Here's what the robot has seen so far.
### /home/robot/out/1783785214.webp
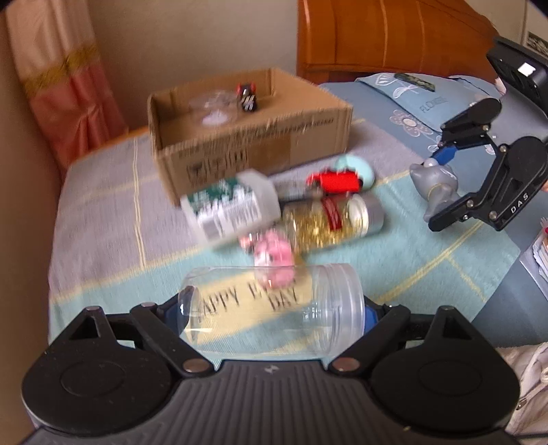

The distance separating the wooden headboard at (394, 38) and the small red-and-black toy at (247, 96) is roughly 35.1 in.
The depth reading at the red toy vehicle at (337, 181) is 9.8 in.
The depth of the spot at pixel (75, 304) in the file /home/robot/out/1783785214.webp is 7.9 in.
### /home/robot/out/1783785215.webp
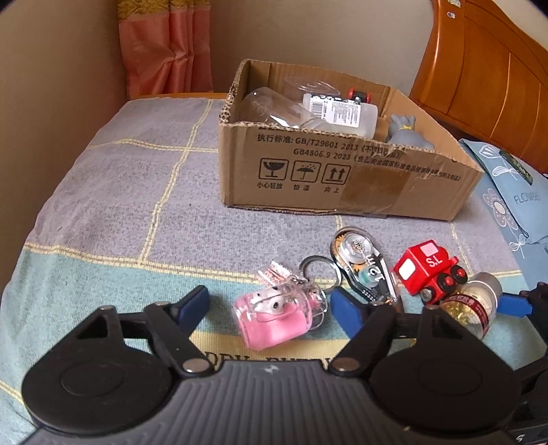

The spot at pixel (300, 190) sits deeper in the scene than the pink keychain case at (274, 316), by 2.5 in.
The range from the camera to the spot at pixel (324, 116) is 9.9 in.
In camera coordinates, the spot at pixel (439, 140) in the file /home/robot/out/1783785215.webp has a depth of 9.8 in.
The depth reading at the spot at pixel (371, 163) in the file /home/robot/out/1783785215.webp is 7.1 in.
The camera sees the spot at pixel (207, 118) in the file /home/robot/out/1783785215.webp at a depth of 12.2 in.
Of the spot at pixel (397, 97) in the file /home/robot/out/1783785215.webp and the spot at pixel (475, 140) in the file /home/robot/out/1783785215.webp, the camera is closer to the spot at pixel (397, 97) in the file /home/robot/out/1783785215.webp.
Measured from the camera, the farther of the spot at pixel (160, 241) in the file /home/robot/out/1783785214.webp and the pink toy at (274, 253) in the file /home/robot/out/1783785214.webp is the spot at pixel (160, 241) in the file /home/robot/out/1783785214.webp.
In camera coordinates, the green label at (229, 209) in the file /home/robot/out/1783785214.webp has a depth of 8.6 in.
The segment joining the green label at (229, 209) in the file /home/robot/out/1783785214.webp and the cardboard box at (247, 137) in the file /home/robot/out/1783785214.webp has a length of 3.6 in.
